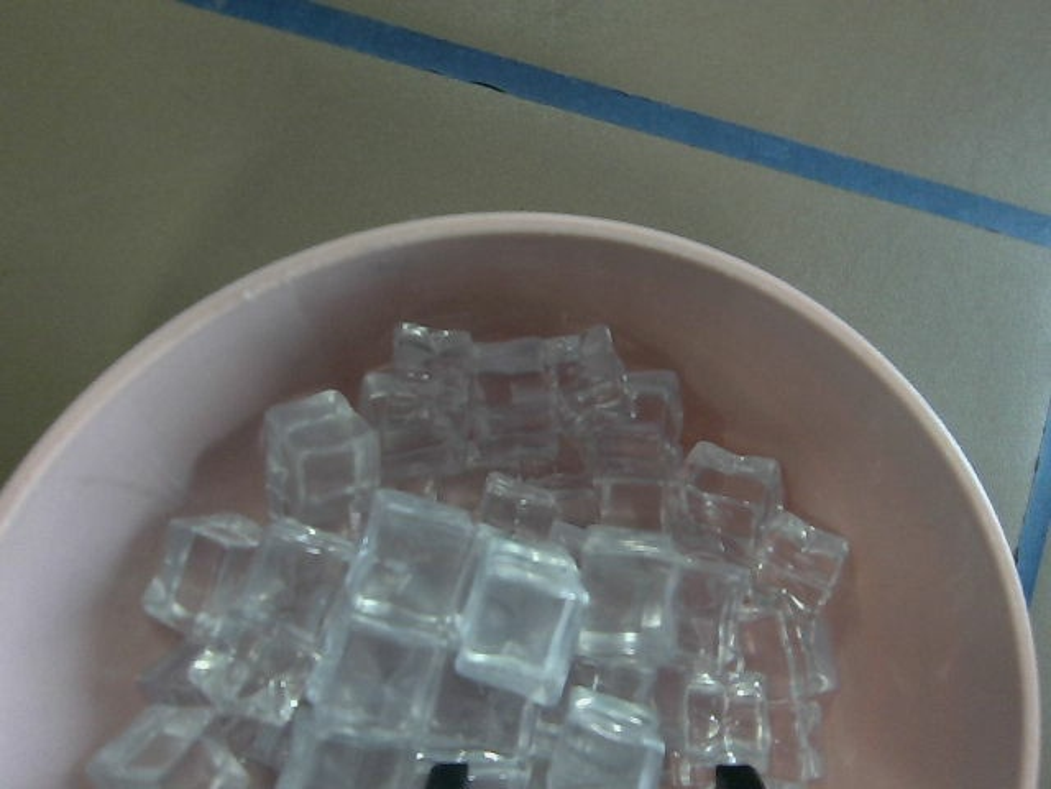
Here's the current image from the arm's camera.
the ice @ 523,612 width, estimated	2.4 cm
